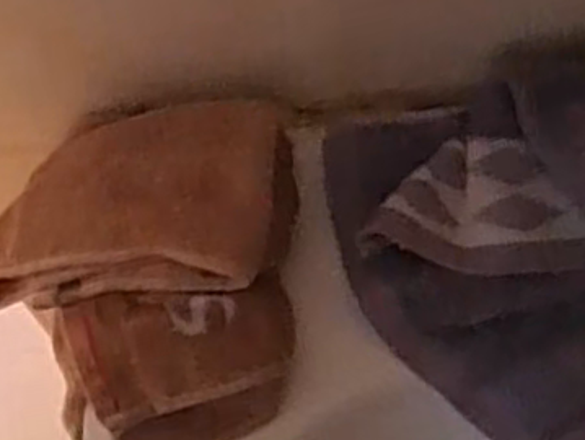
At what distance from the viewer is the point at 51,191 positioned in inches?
22.41

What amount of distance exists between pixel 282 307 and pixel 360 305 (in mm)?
47

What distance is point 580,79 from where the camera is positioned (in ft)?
1.771

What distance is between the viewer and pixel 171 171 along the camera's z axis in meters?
0.558

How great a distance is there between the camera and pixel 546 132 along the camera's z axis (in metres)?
0.548

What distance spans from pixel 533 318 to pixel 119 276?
228mm

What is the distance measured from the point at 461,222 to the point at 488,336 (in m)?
0.065

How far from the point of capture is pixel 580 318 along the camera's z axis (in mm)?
544

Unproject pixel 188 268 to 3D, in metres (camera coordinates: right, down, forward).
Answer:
(-0.057, 0.026, 0.546)

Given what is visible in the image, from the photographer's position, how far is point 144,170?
22.05 inches

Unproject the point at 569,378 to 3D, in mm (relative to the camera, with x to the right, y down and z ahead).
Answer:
(153, 88, 549)

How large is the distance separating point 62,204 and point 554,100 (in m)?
0.277

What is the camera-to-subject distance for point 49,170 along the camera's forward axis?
1.896ft

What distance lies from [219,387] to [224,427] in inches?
0.94

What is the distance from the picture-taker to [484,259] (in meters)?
0.554

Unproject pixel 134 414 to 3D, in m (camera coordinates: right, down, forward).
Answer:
(-0.084, 0.103, 0.528)

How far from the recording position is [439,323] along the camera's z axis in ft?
1.841

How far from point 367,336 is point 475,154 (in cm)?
11.9
